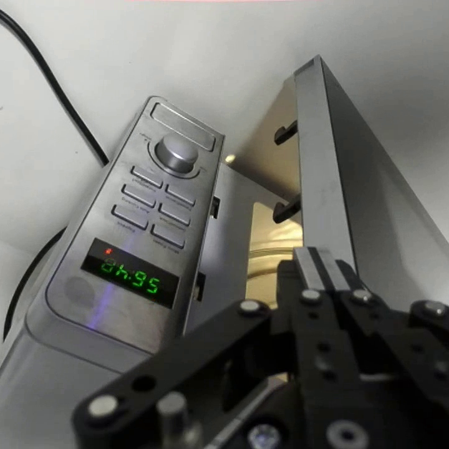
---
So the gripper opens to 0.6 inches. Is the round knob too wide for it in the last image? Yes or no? Yes.
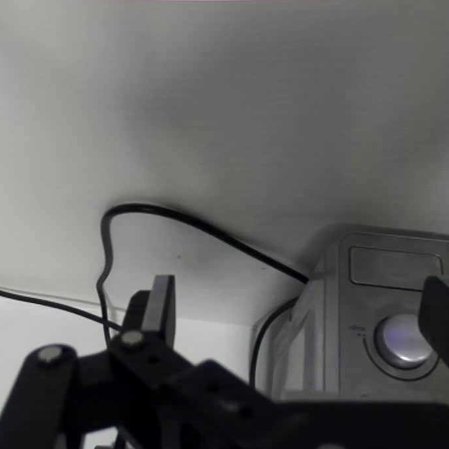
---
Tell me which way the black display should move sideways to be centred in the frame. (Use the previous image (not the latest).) right
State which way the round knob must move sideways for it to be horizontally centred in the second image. left
